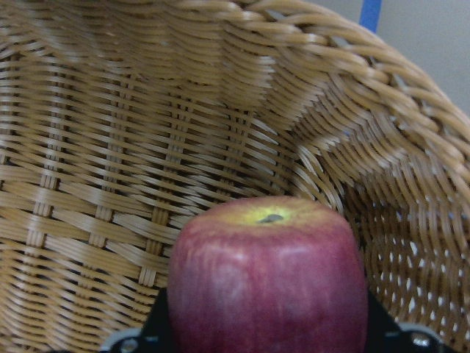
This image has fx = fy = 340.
TCP vertical move in camera frame for the apple located at column 266, row 277 - Up
the apple located at column 266, row 277 z-depth - 11 centimeters
